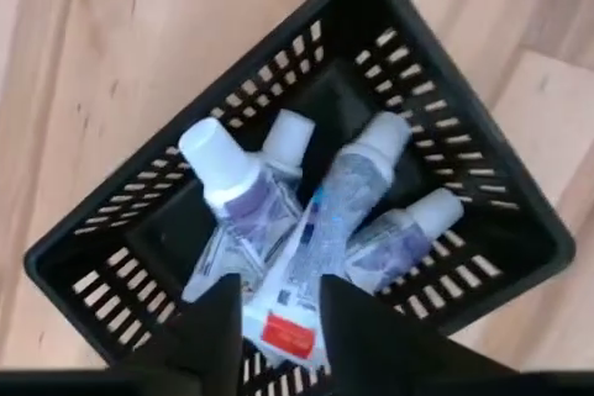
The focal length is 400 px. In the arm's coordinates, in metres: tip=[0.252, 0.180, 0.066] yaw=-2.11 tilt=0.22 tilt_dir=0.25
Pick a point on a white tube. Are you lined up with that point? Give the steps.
White tube: at (297, 278)
Going straight down, the gripper lands at: (292, 252)
Error right in the image ≈ 0.001 m
Error up in the image ≈ -0.010 m
Image right, in the arm's axes = (cos(yaw), sin(yaw)) = (cos(-2.11), sin(-2.11)) = (-0.513, -0.858)
Image up, in the arm's axes = (-sin(yaw), cos(yaw)) = (0.858, -0.513)
Move = error right × image right + error up × image up = 0.001 × (-0.513, -0.858) + (-0.010) × (0.858, -0.513) = (-0.009, 0.004) m
Goal = tip + move = (0.252, 0.180) + (-0.009, 0.004) = (0.243, 0.184) m
Length of the move = √((-0.009)² + 0.004²) = 0.010 m
Lined up (within 0.02 m)? 0.010 < 0.02, so yes
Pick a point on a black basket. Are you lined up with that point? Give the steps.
Black basket: at (95, 267)
Going straight down, the gripper lands at: (292, 252)
Error right in the image ≈ -0.081 m
Error up in the image ≈ -0.007 m
Image right, in the arm's axes = (cos(yaw), sin(yaw)) = (cos(-2.11), sin(-2.11)) = (-0.513, -0.858)
Image up, in the arm's axes = (-sin(yaw), cos(yaw)) = (0.858, -0.513)
Move = error right × image right + error up × image up = -0.081 × (-0.513, -0.858) + (-0.007) × (0.858, -0.513) = (0.036, 0.073) m
Goal = tip + move = (0.252, 0.180) + (0.036, 0.073) = (0.288, 0.253) m
Length of the move = √(0.036² + 0.073²) = 0.081 m
Lined up (within 0.02 m)? 0.081 ≥ 0.02, so no
